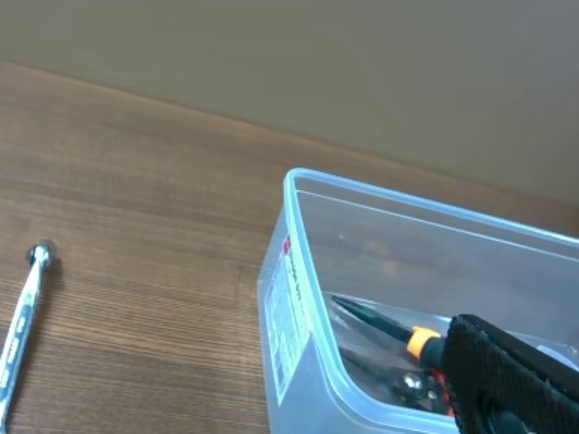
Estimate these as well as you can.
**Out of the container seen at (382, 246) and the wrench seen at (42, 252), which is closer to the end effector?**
the wrench

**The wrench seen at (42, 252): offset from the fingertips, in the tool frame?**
left by 0.114 m; down by 0.115 m; forward by 0.186 m

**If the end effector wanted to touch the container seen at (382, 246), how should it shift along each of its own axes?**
right by 0.124 m; down by 0.144 m; forward by 0.233 m

